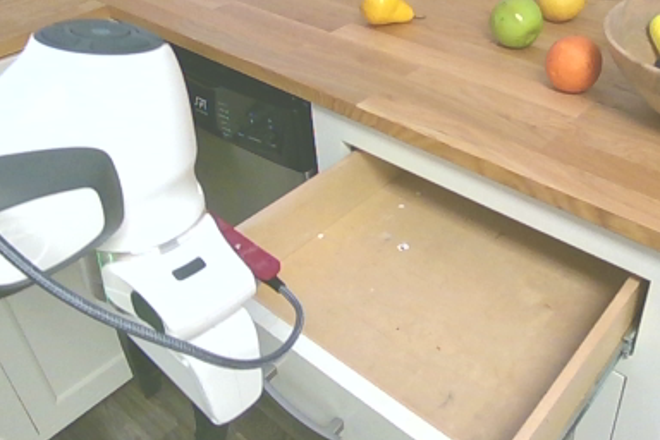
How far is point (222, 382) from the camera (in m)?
0.425
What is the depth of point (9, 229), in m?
0.332
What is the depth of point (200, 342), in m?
0.414
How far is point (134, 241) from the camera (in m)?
0.410
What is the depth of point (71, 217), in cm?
35.2
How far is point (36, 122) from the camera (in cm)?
34.4
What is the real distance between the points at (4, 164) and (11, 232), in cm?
3.5
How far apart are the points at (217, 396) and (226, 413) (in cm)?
1.8
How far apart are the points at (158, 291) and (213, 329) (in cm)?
4.3
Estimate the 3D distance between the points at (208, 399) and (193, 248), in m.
0.095
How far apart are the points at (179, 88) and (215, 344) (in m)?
0.161
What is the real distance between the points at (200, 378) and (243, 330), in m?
0.038
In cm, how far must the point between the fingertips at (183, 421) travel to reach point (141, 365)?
5.8
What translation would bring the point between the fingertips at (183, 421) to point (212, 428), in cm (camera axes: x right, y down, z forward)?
4.0, -1.8, -5.5
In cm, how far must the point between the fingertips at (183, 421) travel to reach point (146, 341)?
11.9
